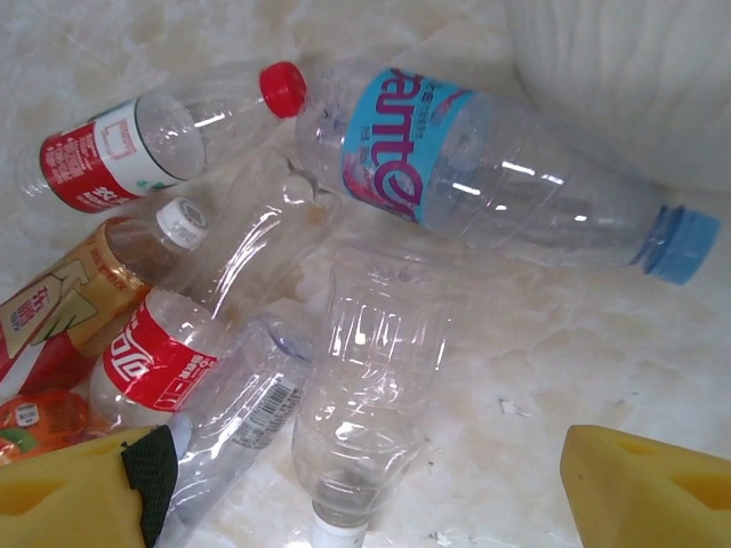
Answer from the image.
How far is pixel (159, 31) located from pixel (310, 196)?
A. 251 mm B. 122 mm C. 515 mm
A
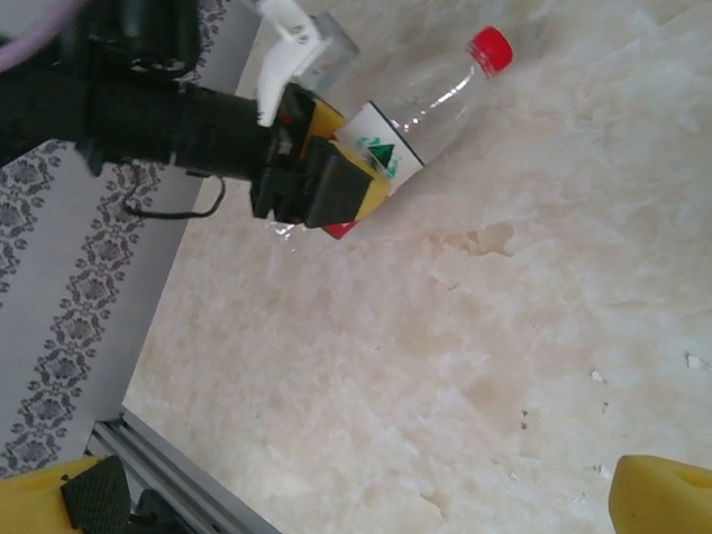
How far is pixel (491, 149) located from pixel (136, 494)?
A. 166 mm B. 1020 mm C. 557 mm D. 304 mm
C
